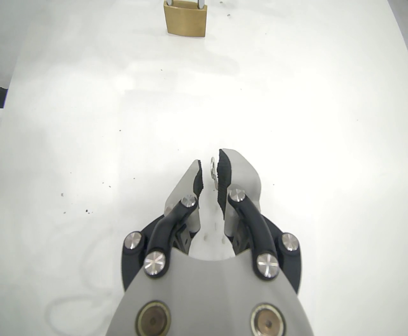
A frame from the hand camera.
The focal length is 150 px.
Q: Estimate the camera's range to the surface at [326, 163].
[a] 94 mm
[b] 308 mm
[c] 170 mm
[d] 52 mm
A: [c]
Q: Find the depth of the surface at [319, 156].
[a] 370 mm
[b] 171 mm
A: [b]
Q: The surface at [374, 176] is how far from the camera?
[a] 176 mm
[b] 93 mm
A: [a]
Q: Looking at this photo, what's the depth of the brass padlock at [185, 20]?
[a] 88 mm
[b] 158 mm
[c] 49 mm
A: [b]
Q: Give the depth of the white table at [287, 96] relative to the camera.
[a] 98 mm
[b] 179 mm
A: [b]
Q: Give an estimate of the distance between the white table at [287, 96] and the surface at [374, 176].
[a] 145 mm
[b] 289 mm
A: [a]
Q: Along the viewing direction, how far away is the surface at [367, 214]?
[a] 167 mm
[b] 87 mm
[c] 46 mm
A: [a]
